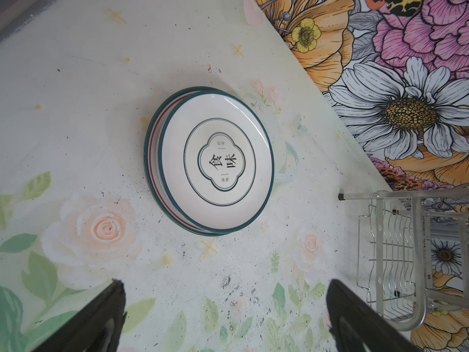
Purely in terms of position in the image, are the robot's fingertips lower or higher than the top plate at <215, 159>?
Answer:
Lower.
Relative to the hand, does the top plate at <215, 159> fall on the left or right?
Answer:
Left.
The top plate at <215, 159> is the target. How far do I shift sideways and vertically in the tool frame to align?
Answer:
0.013 metres to the left, then 0.021 metres down.
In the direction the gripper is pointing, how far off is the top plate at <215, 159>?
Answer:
Approx. 0.205 metres.
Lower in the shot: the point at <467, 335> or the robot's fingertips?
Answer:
The point at <467, 335>.
